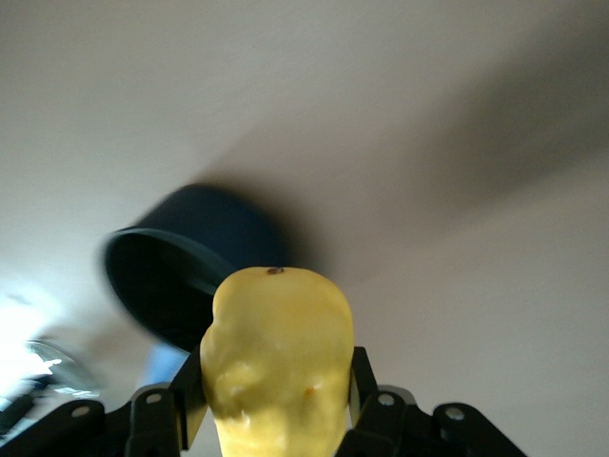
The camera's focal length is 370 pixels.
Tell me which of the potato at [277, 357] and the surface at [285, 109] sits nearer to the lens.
The potato at [277, 357].
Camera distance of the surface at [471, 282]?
Roughly 0.327m.
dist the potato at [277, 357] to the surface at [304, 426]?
Roughly 0.027m.
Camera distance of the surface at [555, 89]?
Roughly 0.226m.
